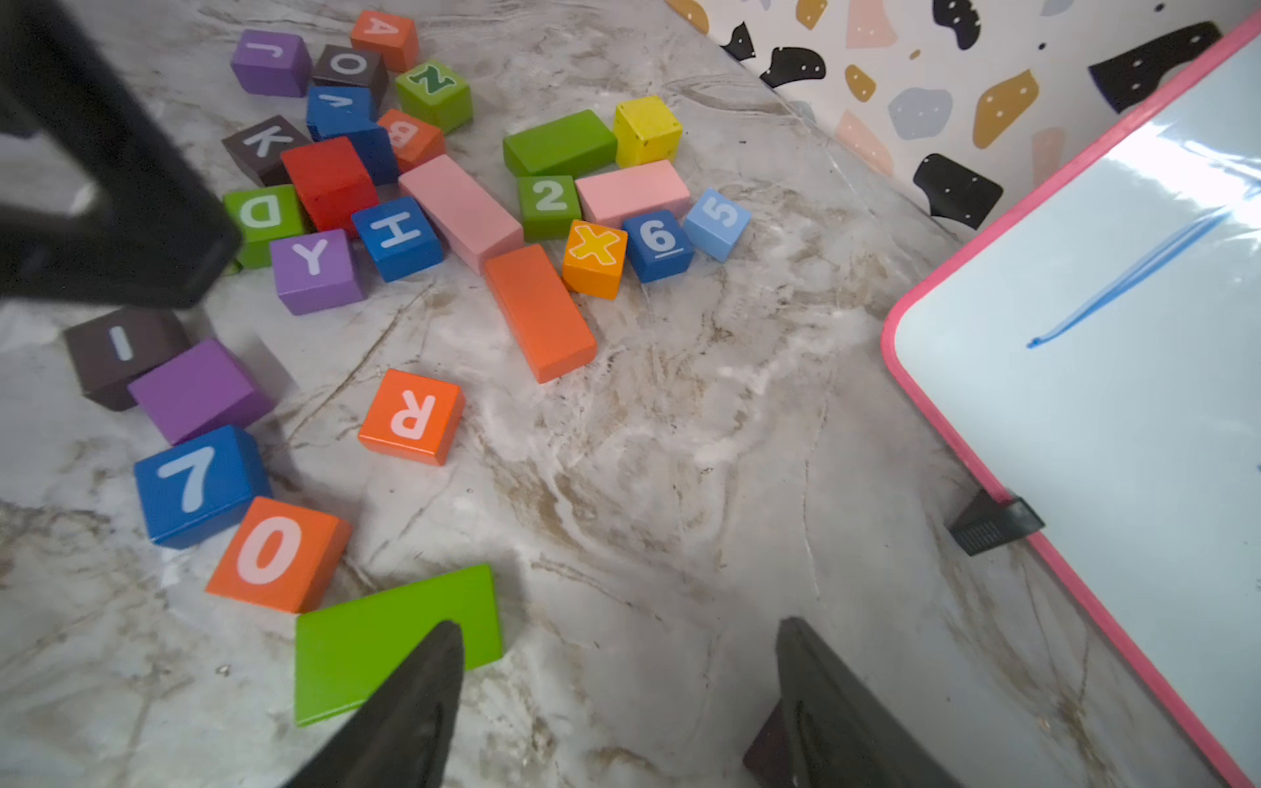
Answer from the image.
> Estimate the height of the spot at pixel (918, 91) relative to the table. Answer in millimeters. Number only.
34
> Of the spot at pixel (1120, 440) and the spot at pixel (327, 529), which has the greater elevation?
spot at pixel (1120, 440)
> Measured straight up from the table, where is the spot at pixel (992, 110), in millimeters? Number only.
47
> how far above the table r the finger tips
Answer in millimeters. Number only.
78
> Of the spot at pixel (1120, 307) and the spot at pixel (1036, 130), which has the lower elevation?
spot at pixel (1036, 130)
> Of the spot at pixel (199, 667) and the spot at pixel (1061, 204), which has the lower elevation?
spot at pixel (199, 667)
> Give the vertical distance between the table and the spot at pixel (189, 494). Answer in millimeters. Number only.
15
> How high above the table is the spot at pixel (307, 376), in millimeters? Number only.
0
